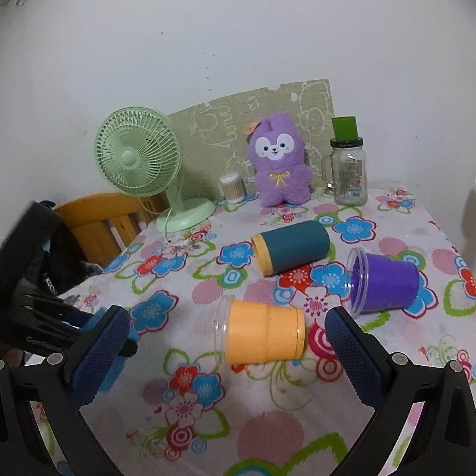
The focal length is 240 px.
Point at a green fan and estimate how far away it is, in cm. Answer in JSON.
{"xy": [141, 163], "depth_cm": 46.0}
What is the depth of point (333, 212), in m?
0.451
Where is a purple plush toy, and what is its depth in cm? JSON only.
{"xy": [280, 161], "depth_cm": 49.3}
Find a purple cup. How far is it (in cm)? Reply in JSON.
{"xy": [383, 281], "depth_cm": 19.5}
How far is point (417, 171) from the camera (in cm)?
46.8
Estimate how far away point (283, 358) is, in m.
0.201
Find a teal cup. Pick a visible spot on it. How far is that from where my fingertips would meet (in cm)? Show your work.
Where the fingertips would meet: at (229, 305), depth ≈ 12.9 cm
Teal cup: at (290, 247), depth ≈ 31.7 cm
Forward = object depth − fingertip depth = 31.7 − 12.9 = 18.8 cm
Right of the fingertips ≈ 8.6 cm
Down from the fingertips ≈ -2.7 cm
Distance = √(forward² + right² + down²) = √(18.8² + 8.6² + (-2.7)²) = 20.8 cm
